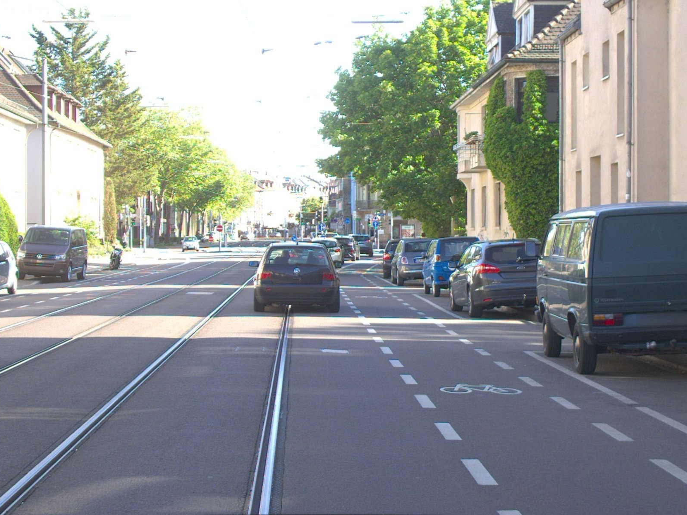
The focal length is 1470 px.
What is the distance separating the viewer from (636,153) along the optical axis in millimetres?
30966

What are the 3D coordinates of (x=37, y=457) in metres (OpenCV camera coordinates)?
(-2.13, 1.39, 10.23)

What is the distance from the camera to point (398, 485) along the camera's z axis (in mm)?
9239

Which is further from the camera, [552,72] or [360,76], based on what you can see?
[360,76]

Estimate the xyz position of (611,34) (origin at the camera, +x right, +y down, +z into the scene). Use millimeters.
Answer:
(6093, -5041, 33524)

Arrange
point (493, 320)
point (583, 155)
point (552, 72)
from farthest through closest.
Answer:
point (552, 72), point (583, 155), point (493, 320)

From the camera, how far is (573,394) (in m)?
15.0

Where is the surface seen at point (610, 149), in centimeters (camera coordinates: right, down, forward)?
(607, -244, 3357)

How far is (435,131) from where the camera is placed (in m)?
62.6

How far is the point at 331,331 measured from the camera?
944 inches

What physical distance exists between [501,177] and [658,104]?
24731 mm

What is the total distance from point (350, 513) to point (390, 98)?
55855 mm

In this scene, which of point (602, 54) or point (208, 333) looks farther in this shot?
point (602, 54)

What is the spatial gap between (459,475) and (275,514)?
186 cm

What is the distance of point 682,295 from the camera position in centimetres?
1578

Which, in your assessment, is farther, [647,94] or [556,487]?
[647,94]

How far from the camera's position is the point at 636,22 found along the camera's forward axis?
30918 mm

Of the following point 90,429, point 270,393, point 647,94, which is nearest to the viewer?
point 90,429

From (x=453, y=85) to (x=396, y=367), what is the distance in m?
46.4

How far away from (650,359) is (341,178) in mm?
52103

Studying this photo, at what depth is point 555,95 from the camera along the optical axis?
4527 centimetres

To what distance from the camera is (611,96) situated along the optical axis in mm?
33498

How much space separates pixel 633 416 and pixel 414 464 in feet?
12.3
